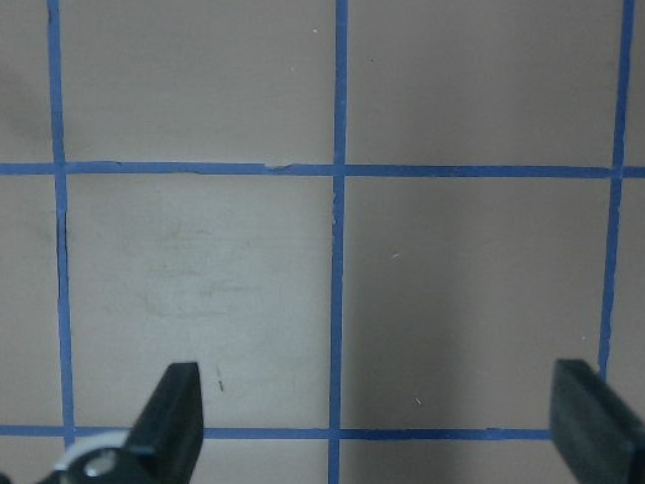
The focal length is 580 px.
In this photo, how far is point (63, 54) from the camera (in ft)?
1.598

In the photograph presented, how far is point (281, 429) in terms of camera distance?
0.528 meters

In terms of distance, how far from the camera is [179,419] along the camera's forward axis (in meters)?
0.126

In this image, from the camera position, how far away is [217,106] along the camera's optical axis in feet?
1.611

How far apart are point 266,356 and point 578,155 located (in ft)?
1.052

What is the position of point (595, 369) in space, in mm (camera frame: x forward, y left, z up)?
(517, -243, -114)

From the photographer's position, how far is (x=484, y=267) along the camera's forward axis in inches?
19.91

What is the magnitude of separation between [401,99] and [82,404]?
0.388m

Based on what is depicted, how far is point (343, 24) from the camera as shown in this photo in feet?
1.577

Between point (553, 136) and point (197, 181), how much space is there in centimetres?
30.5

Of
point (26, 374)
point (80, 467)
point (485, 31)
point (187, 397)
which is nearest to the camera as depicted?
point (80, 467)

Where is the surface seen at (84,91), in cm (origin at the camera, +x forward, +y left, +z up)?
(49.1, 20.0, 12.6)

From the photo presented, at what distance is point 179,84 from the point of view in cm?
48.9

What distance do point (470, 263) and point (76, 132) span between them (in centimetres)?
35.5

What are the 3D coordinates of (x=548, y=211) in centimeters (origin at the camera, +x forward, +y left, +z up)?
(49.8, -19.4, 2.6)

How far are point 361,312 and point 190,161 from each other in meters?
0.196

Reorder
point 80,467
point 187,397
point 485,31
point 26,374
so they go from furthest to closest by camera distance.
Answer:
1. point 26,374
2. point 485,31
3. point 187,397
4. point 80,467

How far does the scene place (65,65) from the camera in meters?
0.488

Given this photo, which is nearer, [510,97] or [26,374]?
[510,97]

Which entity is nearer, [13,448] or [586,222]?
[586,222]

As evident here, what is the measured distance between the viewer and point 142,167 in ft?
1.635

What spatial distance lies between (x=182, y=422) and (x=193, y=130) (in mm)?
396
